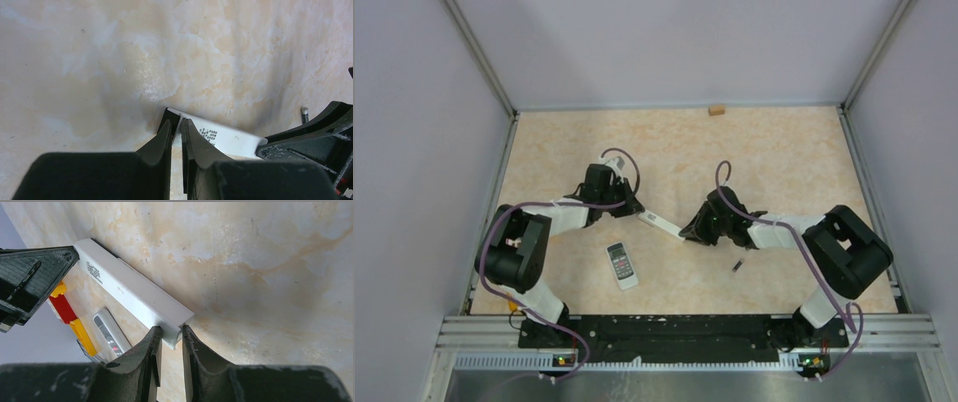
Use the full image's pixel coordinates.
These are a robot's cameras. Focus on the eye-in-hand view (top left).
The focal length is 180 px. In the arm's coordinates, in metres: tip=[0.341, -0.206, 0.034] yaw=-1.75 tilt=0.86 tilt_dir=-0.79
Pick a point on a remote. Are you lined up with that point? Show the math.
Remote: at (227, 139)
Where the gripper would land if lowered straight down: (176, 121)
Offset right in the picture: about 0.058 m
Offset up in the picture: about -0.029 m
Picture right, in the arm's axes = (cos(yaw), sin(yaw)) = (cos(-1.75), sin(-1.75)) = (-0.178, -0.984)
Picture up, in the arm's axes = (-sin(yaw), cos(yaw)) = (0.984, -0.178)
Move = offset right * picture right + offset up * picture up = 0.058 * (-0.178, -0.984) + (-0.029) * (0.984, -0.178) = (-0.039, -0.052) m
New position = tip + move = (0.341, -0.206) + (-0.039, -0.052) = (0.302, -0.258) m
Length of the move = sqrt((-0.039)^2 + (-0.052)^2) = 0.065 m
Lined up (within 0.02 m)? 0.065 >= 0.02, so no
